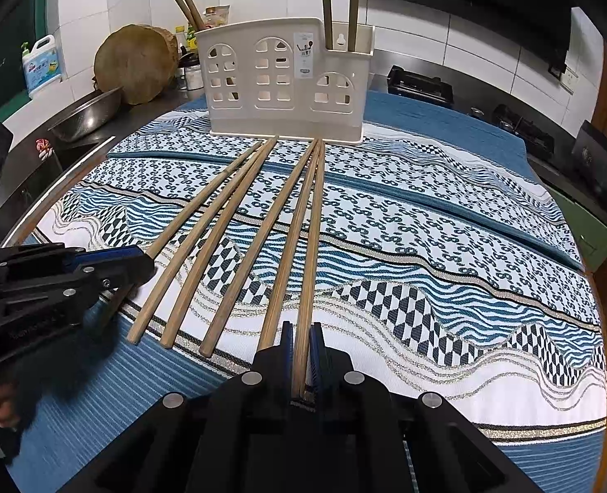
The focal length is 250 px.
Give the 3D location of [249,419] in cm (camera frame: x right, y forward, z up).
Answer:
(-1.6, 6.0, -4.9)

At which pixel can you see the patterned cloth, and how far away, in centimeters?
(443,242), 17.2 centimeters

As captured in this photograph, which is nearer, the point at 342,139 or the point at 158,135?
the point at 342,139

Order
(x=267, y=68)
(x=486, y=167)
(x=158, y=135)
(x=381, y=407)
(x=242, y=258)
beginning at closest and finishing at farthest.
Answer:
(x=381, y=407) → (x=242, y=258) → (x=267, y=68) → (x=486, y=167) → (x=158, y=135)

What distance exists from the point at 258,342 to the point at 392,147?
0.829ft

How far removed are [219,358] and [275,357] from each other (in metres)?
0.046

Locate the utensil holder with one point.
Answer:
[283,89]

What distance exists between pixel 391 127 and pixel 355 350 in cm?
31.5

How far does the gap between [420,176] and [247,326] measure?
0.674ft

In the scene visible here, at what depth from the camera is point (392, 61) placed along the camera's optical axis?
77.4 centimetres

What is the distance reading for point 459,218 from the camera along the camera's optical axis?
0.192 m

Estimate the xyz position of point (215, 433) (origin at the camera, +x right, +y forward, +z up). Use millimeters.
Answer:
(-22, 48, -47)

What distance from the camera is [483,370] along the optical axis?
0.350 ft

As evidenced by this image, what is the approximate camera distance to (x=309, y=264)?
6.18 inches

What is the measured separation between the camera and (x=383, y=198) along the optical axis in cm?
20.4

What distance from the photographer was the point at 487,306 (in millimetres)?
135

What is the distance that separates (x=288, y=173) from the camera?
0.744 ft

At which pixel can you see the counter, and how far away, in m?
(134,114), 0.522 m

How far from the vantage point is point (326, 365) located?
0.283 feet

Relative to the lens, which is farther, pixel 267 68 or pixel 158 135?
pixel 158 135
